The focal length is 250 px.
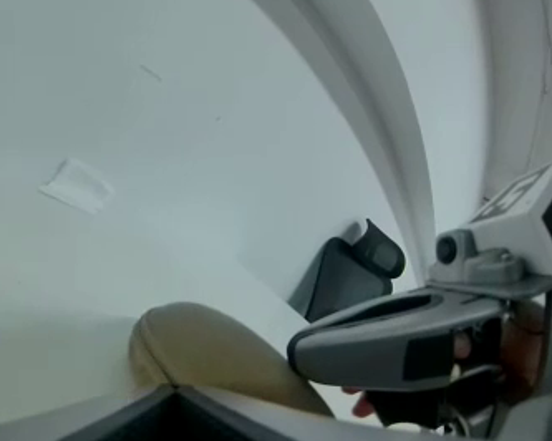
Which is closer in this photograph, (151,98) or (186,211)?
(151,98)

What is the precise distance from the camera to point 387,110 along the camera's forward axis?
930 mm

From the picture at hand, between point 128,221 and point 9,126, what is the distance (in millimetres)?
284

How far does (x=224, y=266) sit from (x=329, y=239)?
0.576m

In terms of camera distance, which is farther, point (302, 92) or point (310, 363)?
point (302, 92)

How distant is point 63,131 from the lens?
0.326m

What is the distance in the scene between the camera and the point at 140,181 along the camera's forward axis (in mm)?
460

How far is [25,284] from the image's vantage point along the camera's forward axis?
0.408ft

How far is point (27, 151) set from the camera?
28.7cm

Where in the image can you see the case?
[204, 350]

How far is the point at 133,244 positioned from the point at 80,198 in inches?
6.64

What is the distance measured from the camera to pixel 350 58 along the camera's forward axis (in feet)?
2.528

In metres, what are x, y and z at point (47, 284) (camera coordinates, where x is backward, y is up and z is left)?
(-0.143, -0.049, 0.186)

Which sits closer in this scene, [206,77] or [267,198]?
[206,77]

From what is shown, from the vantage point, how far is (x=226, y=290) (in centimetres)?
43.3

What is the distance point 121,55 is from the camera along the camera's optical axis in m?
0.359

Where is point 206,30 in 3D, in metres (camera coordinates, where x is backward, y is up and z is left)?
(-0.451, 0.392, 0.109)

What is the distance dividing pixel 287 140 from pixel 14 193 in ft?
2.095
